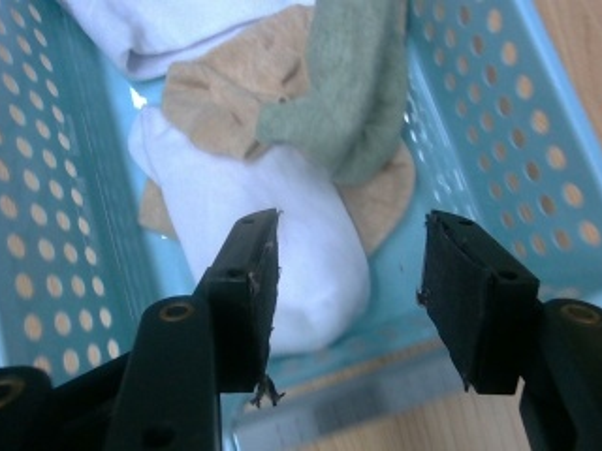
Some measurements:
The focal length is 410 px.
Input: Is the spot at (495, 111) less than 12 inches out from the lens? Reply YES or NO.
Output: YES
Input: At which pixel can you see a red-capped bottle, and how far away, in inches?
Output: not in this picture
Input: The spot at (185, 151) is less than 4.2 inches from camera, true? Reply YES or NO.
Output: NO
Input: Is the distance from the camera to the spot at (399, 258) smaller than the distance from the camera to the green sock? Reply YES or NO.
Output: NO
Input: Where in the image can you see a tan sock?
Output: (217, 104)
